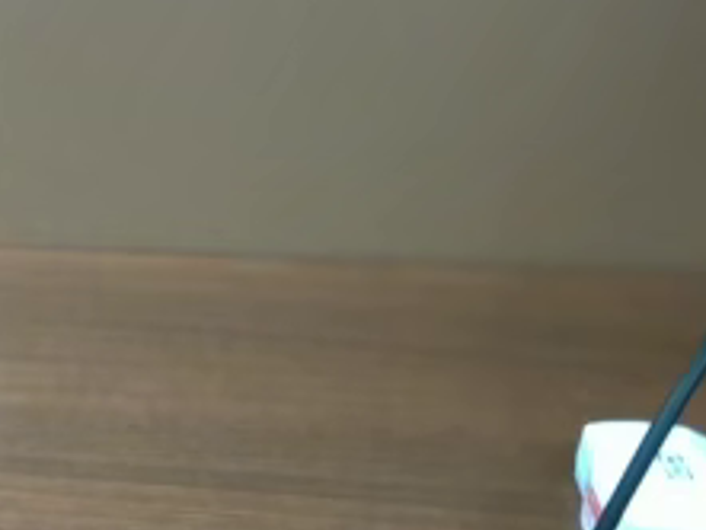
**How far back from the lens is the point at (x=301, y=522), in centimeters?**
40.6cm.

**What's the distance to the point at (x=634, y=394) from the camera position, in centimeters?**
51.8cm.

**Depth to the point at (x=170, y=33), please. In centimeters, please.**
59.3cm.

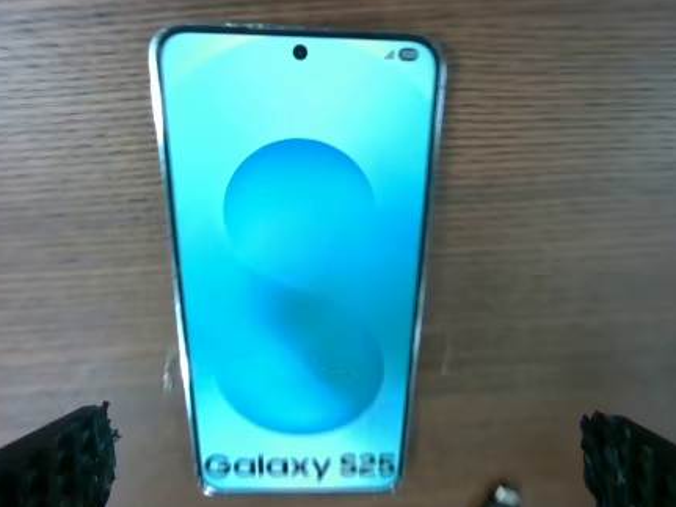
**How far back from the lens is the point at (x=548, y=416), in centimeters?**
18.1cm.

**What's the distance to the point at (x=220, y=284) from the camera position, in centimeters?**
14.7cm.

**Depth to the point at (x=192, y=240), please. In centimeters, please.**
14.2cm.

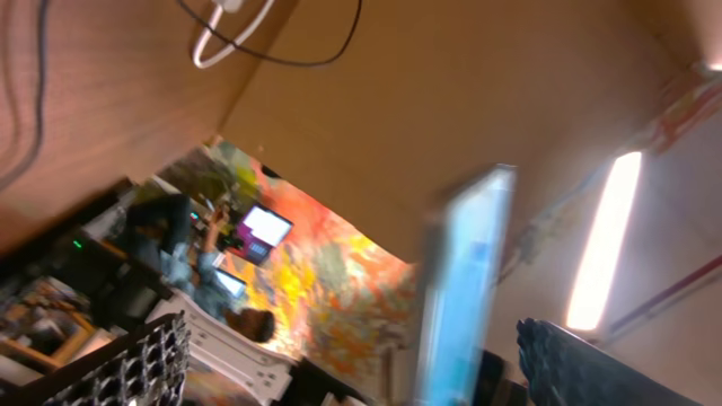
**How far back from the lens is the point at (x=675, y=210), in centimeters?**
224.0cm.

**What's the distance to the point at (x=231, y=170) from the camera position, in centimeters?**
251.0cm.

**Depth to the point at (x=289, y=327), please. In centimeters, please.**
319.4cm.

